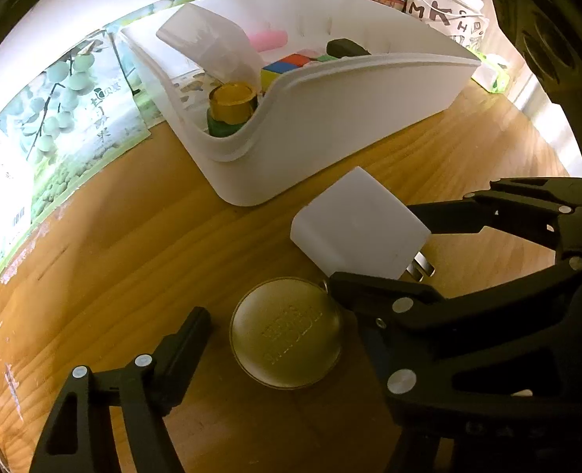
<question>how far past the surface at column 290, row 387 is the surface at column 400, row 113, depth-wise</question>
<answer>5.9 centimeters</answer>
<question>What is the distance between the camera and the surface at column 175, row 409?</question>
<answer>9.3 centimeters</answer>
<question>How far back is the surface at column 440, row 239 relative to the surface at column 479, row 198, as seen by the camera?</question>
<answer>4.7 centimeters</answer>
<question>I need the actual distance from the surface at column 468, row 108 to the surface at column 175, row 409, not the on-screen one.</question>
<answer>45.2 centimeters</answer>
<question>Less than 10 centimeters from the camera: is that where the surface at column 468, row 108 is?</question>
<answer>no</answer>
